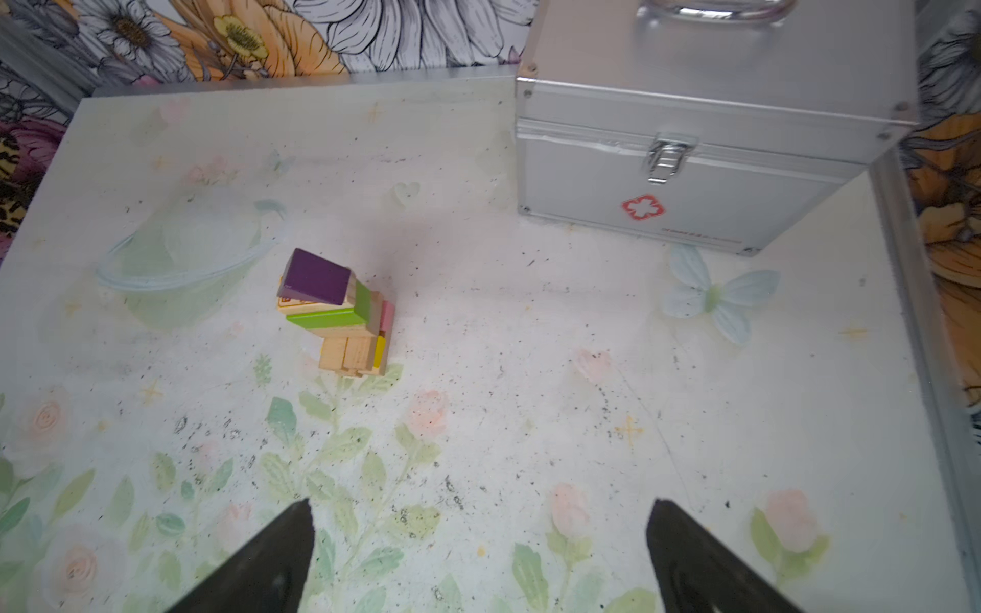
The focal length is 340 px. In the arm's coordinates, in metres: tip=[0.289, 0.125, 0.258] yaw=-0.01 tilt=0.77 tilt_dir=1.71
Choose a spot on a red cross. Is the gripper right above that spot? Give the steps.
Red cross: pixel (643, 207)
Going straight down, the gripper lands at: (513, 459)
Gap right in the image ≈ 0.136 m
Gap up in the image ≈ 0.218 m
Image right, in the arm's axes = (cos(yaw), sin(yaw)) = (cos(-0.01), sin(-0.01)) = (1.000, -0.010)
Image up, in the arm's axes = (-sin(yaw), cos(yaw)) = (0.010, 1.000)
Move = gap right * image right + gap up * image up = 0.136 * (1.000, -0.010) + 0.218 * (0.010, 1.000) = (0.138, 0.217) m
New position = tip + move = (0.289, 0.125) + (0.138, 0.217) = (0.427, 0.342) m
Distance to move = sqrt(0.138^2 + 0.217^2) = 0.257 m
Lined up (within 0.02 m)? 0.257 >= 0.02, so no
